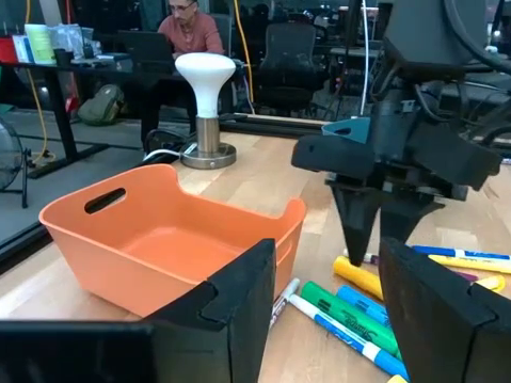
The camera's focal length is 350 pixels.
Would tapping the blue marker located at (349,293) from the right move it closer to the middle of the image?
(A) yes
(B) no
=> A
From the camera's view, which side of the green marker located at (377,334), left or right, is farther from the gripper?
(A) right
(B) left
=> A
